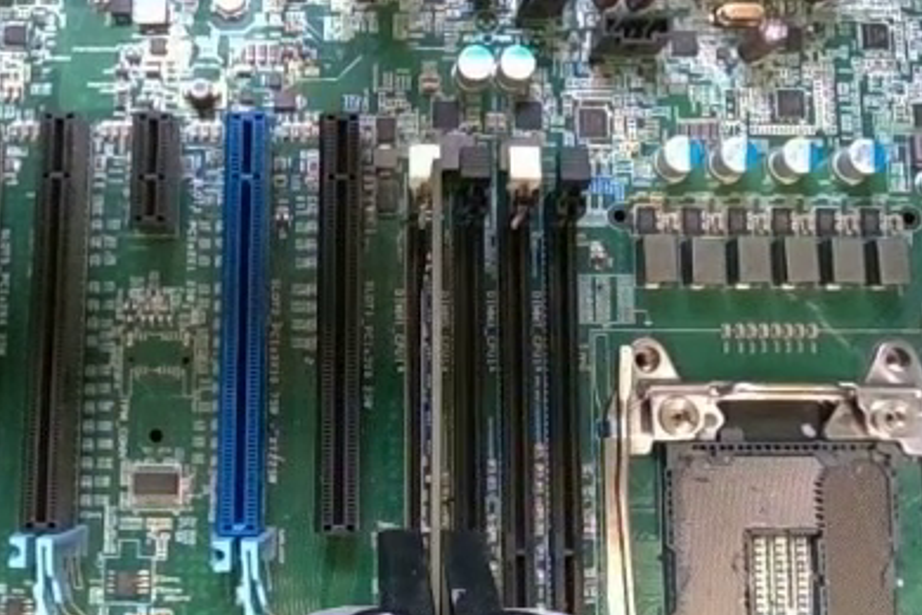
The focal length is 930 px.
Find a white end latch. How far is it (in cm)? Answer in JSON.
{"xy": [426, 159], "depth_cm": 19.3}
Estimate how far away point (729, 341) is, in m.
0.206
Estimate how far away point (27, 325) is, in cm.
20.6
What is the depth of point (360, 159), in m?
0.204
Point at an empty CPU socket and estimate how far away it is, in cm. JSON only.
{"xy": [783, 538], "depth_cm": 19.9}
